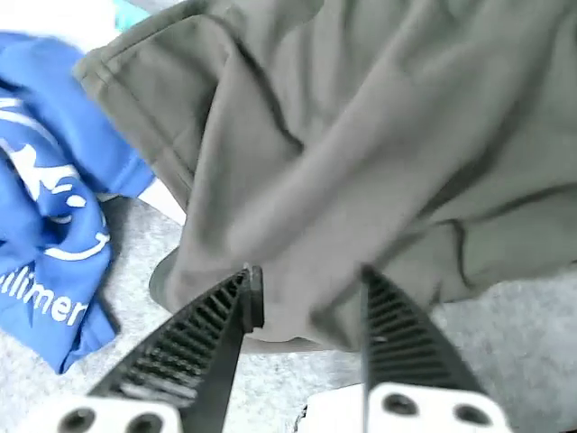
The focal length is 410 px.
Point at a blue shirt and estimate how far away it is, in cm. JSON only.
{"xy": [45, 190], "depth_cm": 23.3}
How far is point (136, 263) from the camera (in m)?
0.282
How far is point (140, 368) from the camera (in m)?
0.086
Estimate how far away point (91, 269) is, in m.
0.261
